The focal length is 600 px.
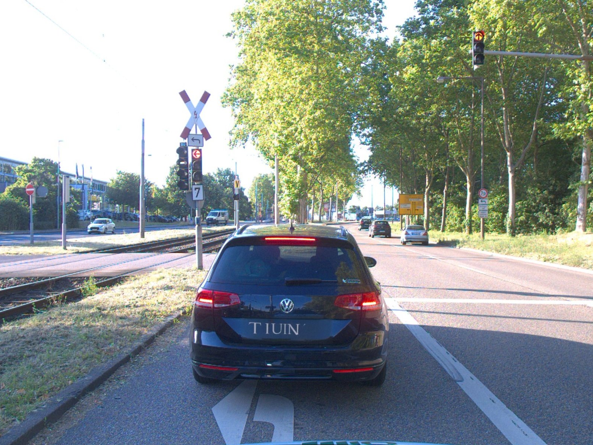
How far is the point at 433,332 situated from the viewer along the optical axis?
829cm

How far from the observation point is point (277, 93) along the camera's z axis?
37151mm

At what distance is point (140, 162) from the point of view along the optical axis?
4320cm

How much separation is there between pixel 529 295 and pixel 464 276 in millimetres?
4256

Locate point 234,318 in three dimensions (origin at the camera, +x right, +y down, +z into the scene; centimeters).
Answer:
(-48, 71, 468)

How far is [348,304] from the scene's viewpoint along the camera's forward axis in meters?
4.78

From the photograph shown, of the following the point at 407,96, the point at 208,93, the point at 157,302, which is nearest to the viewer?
the point at 157,302

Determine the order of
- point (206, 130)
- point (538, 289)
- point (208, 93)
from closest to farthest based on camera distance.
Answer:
1. point (538, 289)
2. point (208, 93)
3. point (206, 130)

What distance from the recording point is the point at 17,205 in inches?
2548

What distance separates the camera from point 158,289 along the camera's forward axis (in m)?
11.7

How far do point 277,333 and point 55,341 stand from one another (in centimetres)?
338

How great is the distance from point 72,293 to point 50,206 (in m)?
64.1

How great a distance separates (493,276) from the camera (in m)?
16.7

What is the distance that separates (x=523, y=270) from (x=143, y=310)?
45.8 ft

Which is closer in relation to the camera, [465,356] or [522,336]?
[465,356]

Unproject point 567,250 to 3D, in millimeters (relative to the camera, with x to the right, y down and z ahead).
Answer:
(10912, 1094, 23711)

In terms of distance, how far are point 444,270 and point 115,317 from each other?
12502 millimetres

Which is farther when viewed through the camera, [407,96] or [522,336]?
[407,96]

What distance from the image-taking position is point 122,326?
777 centimetres

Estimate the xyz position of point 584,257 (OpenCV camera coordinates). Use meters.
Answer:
(10.31, 1.19, 21.06)

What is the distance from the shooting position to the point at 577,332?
8.34 metres

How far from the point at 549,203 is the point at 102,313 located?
49.1m

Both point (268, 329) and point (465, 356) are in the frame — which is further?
point (465, 356)
